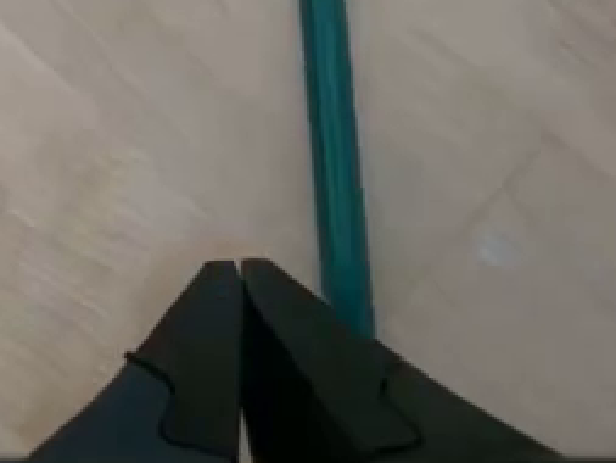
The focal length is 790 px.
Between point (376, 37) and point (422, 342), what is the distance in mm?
49

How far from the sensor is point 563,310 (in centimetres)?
12.7

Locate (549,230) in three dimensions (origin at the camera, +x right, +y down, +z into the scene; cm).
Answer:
(3.5, -0.1, 12.8)

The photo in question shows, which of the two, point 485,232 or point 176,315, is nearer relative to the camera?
point 176,315

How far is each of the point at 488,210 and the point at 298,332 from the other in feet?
0.181

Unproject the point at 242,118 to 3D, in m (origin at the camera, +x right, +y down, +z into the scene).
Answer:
(-0.011, -0.019, 0.130)

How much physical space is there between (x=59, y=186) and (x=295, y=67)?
4.4 centimetres

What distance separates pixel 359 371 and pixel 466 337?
5.4 centimetres

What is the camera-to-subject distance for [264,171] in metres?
0.129

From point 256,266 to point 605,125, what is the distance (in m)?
0.062

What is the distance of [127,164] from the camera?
0.129 m

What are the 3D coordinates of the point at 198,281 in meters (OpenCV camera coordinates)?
(-0.014, 0.006, 0.097)

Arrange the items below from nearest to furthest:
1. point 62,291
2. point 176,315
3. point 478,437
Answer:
point 478,437
point 176,315
point 62,291

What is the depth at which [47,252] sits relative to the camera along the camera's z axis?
0.414 ft

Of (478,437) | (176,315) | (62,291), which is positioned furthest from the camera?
(62,291)

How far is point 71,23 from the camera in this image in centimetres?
13.2

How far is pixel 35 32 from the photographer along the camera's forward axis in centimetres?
13.2

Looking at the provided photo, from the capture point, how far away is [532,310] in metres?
0.127

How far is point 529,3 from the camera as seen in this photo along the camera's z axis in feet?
0.438

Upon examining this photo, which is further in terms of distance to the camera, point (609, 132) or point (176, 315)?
point (609, 132)

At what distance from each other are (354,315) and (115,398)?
2.44 inches

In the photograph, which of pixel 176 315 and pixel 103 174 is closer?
pixel 176 315

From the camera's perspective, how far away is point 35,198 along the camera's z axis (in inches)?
5.02
